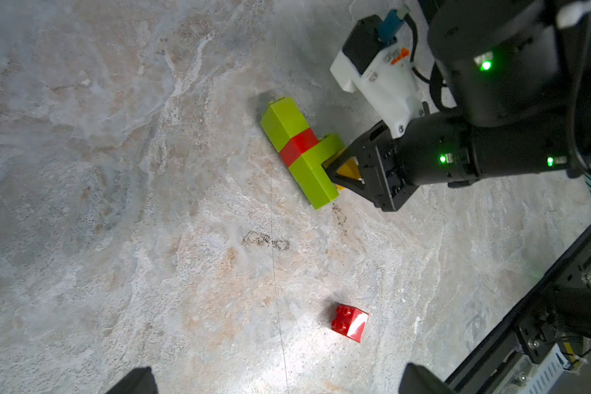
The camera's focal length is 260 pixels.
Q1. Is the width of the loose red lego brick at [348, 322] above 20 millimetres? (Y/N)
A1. Y

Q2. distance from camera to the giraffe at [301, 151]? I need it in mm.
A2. Estimated at 286 millimetres.

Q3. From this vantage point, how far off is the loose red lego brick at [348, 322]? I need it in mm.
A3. Depth: 285 millimetres.

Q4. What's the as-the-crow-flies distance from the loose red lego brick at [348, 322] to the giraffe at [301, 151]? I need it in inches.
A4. Straight line: 7.3 inches.

